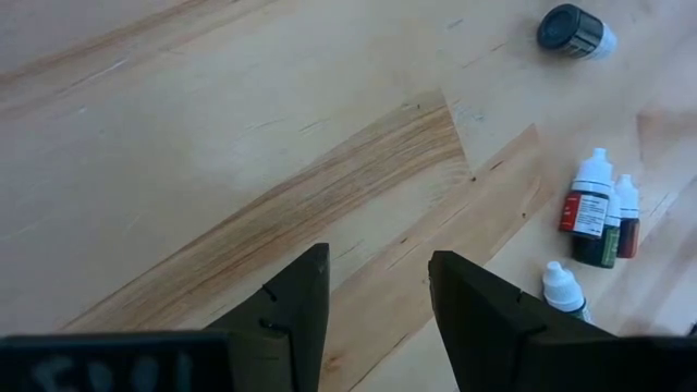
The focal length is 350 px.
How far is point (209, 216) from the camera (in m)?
0.10
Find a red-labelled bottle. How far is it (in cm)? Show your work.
Position in the image: (584, 211)
Opposite edges: (579, 236), (598, 148)
Size in pixels = sqrt((598 - 579)^2 + (236 - 148)^2) = 90 px
Physical size ≈ 4.8 cm
Depth = focal length * physical size / size in pixels = 350 * 4.8 / 90 = 18.7 cm
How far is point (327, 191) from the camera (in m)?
0.12
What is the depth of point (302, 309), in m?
0.07
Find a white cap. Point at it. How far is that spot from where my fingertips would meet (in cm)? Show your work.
Where the fingertips would meet: pixel (384, 261), depth ≈ 11.0 cm
White cap: pixel (564, 298), depth ≈ 17.9 cm
Ahead = object depth - fingertip depth = 17.9 - 11.0 = 6.9 cm
Right of the fingertips ≈ 9.9 cm
Down from the fingertips ≈ 3.2 cm
Total distance = sqrt(ahead^2 + right^2 + down^2) = sqrt(6.9^2 + 9.9^2 + 3.2^2) = 12.5 cm
